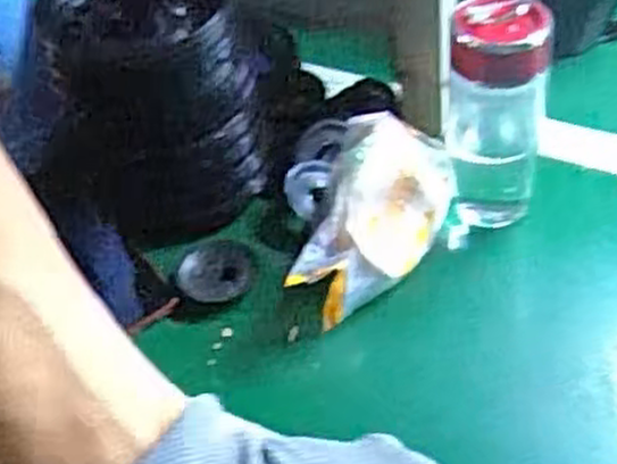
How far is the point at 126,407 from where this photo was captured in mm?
244

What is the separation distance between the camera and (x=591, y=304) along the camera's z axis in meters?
0.650

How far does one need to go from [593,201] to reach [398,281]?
183 millimetres

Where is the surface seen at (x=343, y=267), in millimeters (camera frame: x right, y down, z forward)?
(24, 24, 609)

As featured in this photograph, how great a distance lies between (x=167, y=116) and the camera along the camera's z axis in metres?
0.646

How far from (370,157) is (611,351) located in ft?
0.736

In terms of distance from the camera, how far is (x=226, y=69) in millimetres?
653

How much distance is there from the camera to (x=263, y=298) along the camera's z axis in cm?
66.6

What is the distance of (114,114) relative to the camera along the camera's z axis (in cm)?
63.8

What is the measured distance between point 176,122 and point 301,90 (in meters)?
0.229

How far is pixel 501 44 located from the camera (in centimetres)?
60.0

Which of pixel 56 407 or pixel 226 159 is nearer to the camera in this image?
pixel 56 407

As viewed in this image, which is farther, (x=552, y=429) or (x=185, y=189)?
(x=185, y=189)

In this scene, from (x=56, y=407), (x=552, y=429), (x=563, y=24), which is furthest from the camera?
(x=563, y=24)

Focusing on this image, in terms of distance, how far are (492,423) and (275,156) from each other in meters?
0.292

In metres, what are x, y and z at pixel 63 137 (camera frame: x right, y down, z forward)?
(-0.172, -0.067, 0.645)

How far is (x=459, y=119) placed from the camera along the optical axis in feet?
2.219

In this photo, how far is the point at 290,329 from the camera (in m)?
0.653

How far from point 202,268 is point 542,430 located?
0.271m

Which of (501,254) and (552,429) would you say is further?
(501,254)

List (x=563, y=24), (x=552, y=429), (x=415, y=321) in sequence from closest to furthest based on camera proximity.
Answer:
1. (x=552, y=429)
2. (x=415, y=321)
3. (x=563, y=24)

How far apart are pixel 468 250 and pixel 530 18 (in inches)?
7.43

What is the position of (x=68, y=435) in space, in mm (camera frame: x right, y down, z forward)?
(-60, 51, 231)
